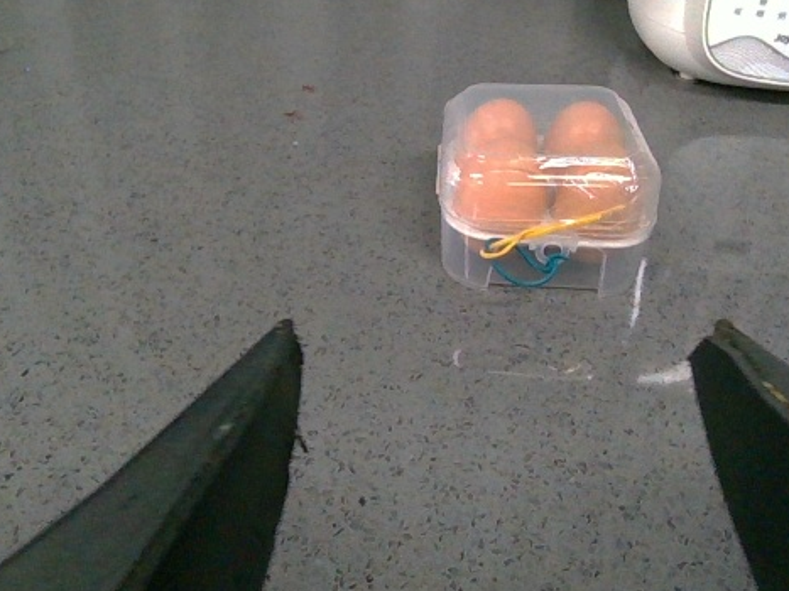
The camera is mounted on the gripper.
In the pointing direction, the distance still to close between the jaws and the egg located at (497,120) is 241 millimetres.
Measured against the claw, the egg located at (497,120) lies right.
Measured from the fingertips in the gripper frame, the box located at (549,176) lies 43 millimetres to the right, 71 millimetres down and 188 millimetres forward.
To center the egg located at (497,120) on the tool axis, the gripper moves 24 millimetres to the right and 66 millimetres down.
